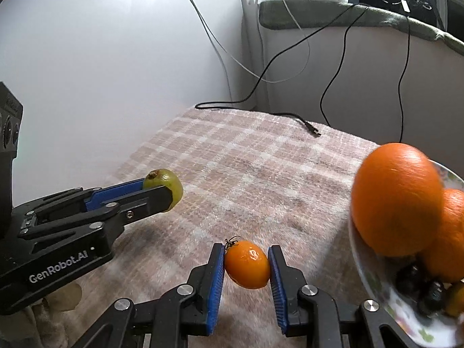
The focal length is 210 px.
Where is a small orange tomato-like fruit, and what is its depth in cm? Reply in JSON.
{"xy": [247, 268], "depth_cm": 10.5}
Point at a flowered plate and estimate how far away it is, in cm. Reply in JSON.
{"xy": [375, 289], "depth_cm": 9.9}
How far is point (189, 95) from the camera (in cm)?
37.8
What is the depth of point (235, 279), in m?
0.109
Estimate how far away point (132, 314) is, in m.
0.063
